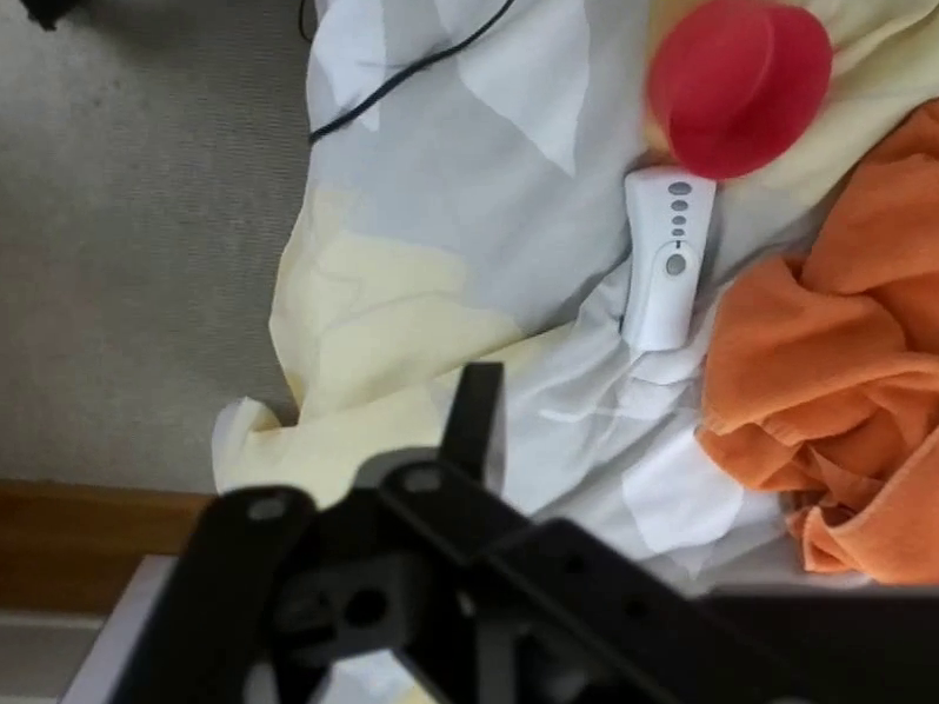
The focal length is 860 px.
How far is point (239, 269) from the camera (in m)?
1.29
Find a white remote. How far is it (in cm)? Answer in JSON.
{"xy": [672, 196], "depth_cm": 57.6}
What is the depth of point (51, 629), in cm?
134.8
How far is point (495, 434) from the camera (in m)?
0.14
